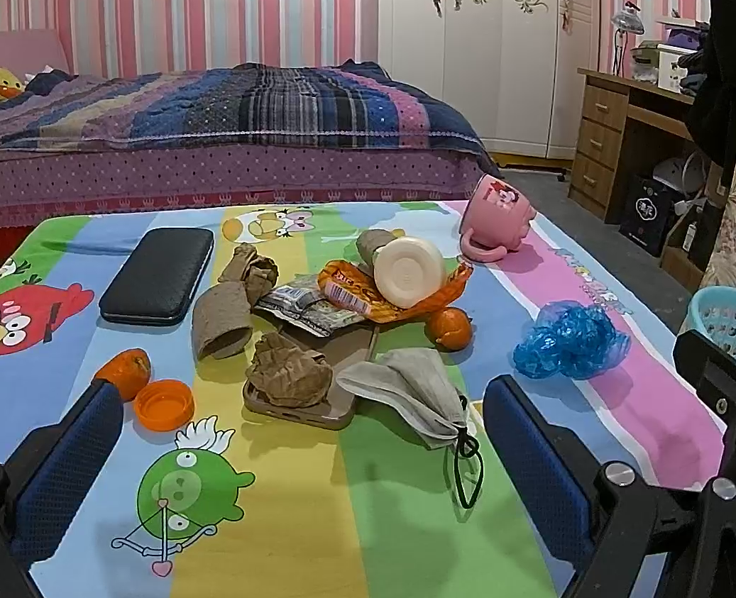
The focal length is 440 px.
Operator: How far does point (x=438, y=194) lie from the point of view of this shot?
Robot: Judging by eye, point (x=438, y=194) is 123 cm from the camera.
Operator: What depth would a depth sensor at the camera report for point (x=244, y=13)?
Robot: Looking through the camera, point (x=244, y=13) is about 245 cm away.
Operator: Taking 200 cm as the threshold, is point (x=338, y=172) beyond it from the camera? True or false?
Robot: False.
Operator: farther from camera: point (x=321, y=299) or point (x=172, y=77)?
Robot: Of point (x=321, y=299) and point (x=172, y=77), the more distant from the viewpoint is point (x=172, y=77).
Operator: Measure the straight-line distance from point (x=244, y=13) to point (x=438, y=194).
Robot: Measured point to point, point (x=244, y=13) and point (x=438, y=194) are 227 cm apart.
